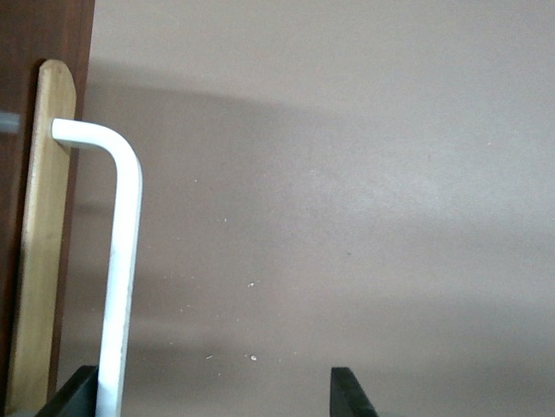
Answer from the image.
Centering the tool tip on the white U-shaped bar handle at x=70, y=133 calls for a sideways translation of 5.1cm left.
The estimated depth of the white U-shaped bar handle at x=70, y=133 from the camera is 13.6cm.
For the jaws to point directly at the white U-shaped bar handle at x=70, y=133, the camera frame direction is up.
